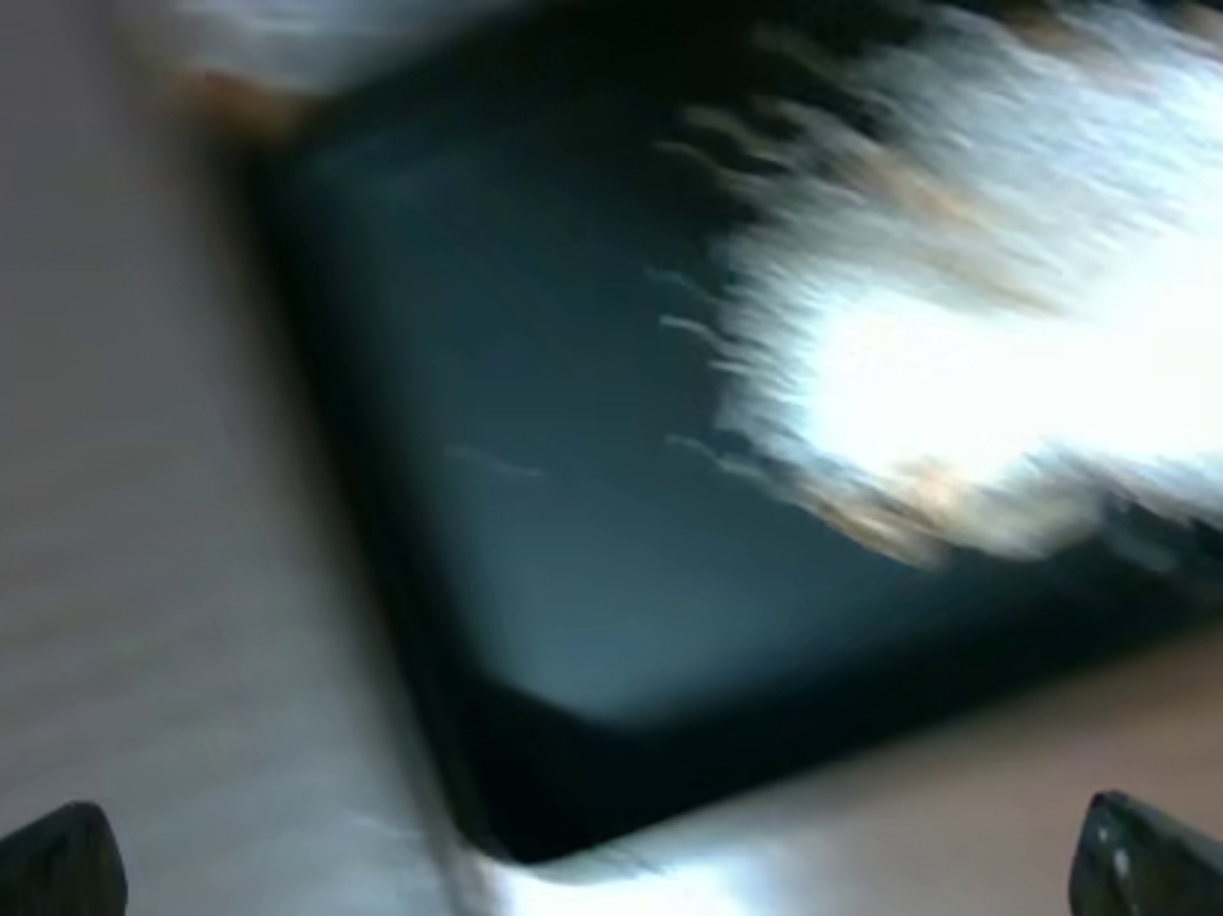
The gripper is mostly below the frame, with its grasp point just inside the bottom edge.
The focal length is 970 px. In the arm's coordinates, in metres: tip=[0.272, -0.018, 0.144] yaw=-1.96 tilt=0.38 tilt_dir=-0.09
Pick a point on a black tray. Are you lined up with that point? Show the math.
Black tray: pixel (662, 640)
Spot straight below the gripper: (650, 627)
Error right in the image ~ 0.003 m
Error up in the image ~ -0.004 m
Image right, in the arm's axes = (cos(yaw), sin(yaw)) = (cos(-1.96), sin(-1.96)) = (-0.379, -0.925)
Image up, in the arm's axes = (-sin(yaw), cos(yaw)) = (0.925, -0.379)
Move = error right * image right + error up * image up = 0.003 * (-0.379, -0.925) + (-0.004) * (0.925, -0.379) = (-0.005, -0.001) m
Target = tip + move = (0.272, -0.018) + (-0.005, -0.001) = (0.267, -0.019) m
Distance to move = sqrt((-0.005)**2 + (-0.001)**2) = 0.005 m
Lined up (within 0.02 m)? 0.005 < 0.02, so yes
